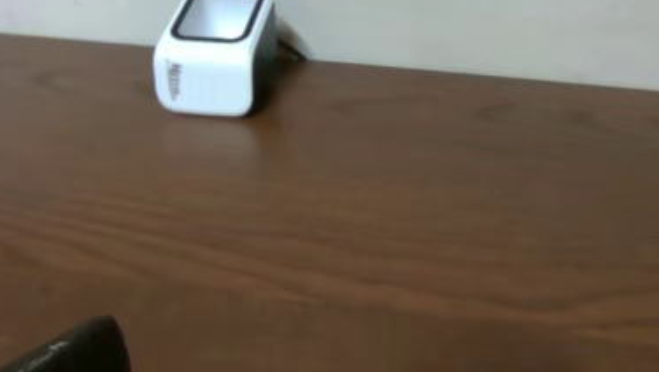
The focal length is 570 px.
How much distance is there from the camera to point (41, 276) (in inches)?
14.44

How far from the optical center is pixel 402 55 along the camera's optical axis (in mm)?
602

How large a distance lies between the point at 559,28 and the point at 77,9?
1.738 feet

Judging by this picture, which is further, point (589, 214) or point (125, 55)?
point (125, 55)

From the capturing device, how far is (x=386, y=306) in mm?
331

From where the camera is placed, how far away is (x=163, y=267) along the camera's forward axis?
368 millimetres

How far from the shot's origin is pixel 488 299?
33.0 centimetres

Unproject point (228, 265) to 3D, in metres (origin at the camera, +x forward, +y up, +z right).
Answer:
(0.367, -0.049, -0.061)

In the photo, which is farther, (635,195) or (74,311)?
(635,195)

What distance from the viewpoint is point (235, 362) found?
12.07 inches

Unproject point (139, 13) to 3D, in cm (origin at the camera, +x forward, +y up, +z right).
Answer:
(65.2, 19.3, -20.8)

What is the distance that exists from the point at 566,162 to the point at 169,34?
35.8 cm

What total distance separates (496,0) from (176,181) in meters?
0.35

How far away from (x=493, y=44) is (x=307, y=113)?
0.21 metres

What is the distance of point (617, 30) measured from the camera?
0.53 meters

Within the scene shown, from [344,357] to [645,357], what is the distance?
0.528 feet

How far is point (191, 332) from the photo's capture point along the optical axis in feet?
1.07

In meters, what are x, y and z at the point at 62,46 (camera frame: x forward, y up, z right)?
(0.677, 0.159, -0.299)

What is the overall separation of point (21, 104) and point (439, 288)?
16.96 inches

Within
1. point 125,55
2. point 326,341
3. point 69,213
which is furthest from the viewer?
point 125,55

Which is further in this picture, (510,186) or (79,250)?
(510,186)

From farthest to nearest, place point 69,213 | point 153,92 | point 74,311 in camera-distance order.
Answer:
point 153,92 → point 69,213 → point 74,311

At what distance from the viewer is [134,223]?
15.91 inches
